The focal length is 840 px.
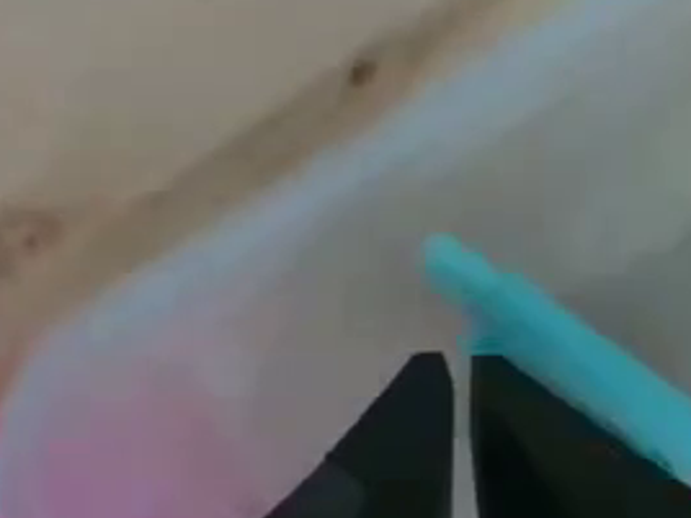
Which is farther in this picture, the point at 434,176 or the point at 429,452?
the point at 434,176

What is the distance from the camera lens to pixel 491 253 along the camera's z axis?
0.391ft

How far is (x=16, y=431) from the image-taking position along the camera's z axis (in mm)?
129

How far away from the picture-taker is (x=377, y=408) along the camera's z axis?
89 mm

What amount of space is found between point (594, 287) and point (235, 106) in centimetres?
5.8

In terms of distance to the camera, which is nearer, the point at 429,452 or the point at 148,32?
the point at 429,452

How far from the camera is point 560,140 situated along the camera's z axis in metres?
0.116

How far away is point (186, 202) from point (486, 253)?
0.044 metres

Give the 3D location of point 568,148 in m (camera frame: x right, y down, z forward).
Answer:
(0.031, -0.016, 0.116)

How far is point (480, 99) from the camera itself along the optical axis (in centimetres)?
11.6

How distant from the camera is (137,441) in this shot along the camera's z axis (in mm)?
127

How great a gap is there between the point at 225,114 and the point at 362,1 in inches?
0.98

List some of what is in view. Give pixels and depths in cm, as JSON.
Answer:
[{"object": "teal pen", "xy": [638, 398], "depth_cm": 11.8}]

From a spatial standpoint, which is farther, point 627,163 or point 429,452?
point 627,163

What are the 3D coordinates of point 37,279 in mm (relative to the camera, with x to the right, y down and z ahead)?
(-45, 3, 125)

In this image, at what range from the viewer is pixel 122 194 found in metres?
0.122

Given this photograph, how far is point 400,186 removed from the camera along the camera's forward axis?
0.118m

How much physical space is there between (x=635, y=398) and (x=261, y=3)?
7.7 cm
